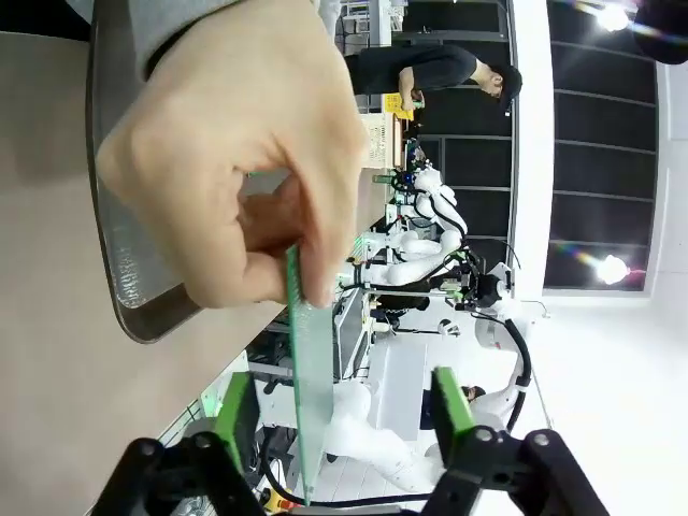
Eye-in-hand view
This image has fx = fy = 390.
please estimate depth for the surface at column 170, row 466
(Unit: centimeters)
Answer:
8.7
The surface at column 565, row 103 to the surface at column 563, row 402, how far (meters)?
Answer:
3.445
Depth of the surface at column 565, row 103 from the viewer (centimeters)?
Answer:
395.2
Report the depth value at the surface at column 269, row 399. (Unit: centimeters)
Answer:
93.7
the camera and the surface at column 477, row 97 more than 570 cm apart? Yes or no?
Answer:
no
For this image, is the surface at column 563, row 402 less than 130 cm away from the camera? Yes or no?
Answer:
no
